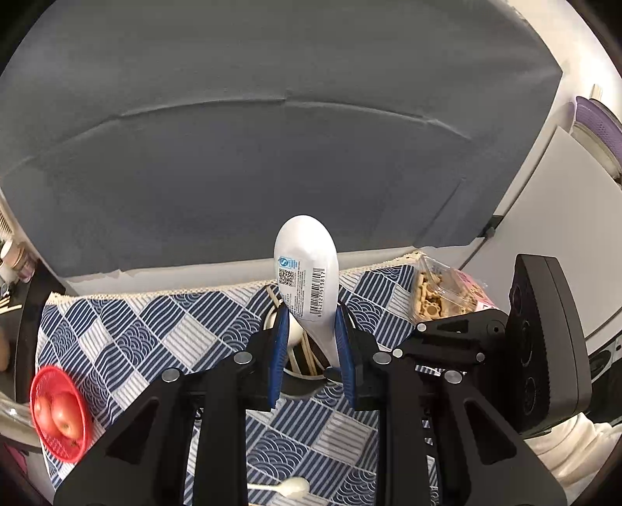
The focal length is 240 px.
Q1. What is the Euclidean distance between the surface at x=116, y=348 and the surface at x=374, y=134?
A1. approximately 552 mm

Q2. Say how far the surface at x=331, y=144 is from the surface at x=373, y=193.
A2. approximately 129 mm

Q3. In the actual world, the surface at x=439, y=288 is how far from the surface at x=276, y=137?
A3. approximately 428 mm

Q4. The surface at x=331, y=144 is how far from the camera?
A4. approximately 298 mm

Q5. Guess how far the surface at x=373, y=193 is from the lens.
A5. approximately 389 mm

